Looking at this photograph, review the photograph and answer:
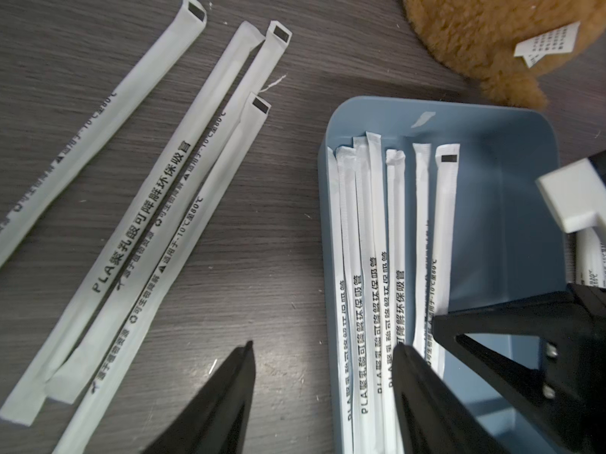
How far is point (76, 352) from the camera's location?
5.61 inches

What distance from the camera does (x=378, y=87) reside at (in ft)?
0.616

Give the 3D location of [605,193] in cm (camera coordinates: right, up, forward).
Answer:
(13.4, 1.4, 10.4)

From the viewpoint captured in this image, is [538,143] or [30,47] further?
[538,143]

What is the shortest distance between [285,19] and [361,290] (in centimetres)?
18.0

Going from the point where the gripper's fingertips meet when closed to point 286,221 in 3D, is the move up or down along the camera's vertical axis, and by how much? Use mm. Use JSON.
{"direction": "up", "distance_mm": 51}

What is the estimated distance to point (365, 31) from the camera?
0.607 feet

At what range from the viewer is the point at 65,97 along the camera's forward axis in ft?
0.470

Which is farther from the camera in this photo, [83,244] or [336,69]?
[336,69]

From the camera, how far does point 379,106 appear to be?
0.148m

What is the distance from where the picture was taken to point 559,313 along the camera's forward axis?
0.112m

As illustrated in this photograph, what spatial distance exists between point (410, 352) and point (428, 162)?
0.469 feet

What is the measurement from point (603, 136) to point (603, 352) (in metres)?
0.284

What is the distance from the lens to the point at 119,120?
14.8 centimetres

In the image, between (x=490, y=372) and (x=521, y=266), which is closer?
(x=490, y=372)

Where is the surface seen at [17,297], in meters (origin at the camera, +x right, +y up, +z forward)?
(-0.145, -0.034, 0.140)

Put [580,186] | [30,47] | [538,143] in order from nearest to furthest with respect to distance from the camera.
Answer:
1. [580,186]
2. [30,47]
3. [538,143]

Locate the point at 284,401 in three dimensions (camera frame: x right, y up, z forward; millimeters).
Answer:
(-11, -108, 172)

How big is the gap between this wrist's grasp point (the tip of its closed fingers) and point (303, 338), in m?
0.082

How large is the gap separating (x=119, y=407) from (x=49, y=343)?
4.9 centimetres

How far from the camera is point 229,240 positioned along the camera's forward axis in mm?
164

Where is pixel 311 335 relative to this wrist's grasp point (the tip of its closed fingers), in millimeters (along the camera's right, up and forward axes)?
(0, -22, 80)

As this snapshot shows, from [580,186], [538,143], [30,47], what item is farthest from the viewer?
[538,143]

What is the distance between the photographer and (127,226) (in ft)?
0.488

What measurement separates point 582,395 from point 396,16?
246 millimetres

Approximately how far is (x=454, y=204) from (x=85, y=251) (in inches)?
8.99

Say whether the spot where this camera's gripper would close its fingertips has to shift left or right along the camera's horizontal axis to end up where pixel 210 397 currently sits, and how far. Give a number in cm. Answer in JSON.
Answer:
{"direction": "left", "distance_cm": 3.1}
